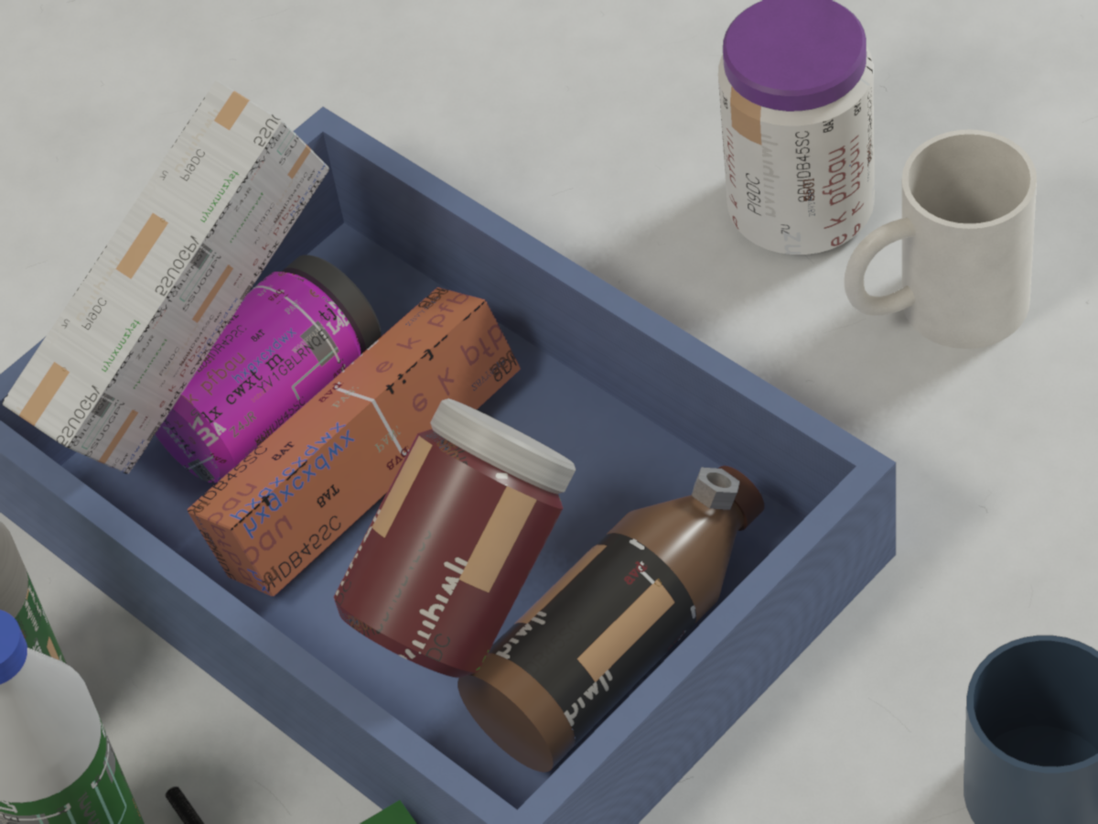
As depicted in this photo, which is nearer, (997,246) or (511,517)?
(511,517)

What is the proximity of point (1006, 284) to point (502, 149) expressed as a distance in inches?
12.04

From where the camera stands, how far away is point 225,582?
1.393 meters

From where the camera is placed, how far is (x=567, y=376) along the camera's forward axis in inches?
57.13

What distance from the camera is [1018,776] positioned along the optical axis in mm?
1209

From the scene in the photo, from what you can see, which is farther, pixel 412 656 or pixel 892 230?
pixel 892 230

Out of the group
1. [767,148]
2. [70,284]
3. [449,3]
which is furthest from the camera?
[449,3]

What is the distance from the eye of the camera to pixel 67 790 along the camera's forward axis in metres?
1.197

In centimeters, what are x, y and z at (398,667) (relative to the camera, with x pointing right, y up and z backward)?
(-7.2, -12.3, -135.2)

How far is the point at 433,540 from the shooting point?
123.8 centimetres

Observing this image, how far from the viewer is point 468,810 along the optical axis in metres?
1.219

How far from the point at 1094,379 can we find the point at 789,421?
0.187 meters

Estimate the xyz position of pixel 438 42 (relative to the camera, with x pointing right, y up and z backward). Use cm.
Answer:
(-6.3, 21.1, -161.5)

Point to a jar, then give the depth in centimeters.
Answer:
(797, 124), 140.5 centimeters

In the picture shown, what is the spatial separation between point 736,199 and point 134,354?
0.348 meters

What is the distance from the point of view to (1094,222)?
1.484 m

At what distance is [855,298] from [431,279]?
234 millimetres

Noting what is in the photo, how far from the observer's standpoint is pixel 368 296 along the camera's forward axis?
1.498 metres
